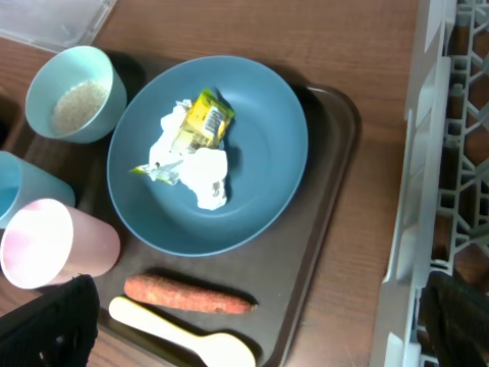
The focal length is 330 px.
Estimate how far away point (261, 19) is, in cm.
40.3
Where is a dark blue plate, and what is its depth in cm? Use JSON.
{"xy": [189, 230], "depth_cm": 33.2}
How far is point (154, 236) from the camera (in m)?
0.311
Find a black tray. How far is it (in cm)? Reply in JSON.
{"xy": [264, 269], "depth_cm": 31.5}
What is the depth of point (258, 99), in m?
0.348
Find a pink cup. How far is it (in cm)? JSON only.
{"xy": [60, 245], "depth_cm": 28.4}
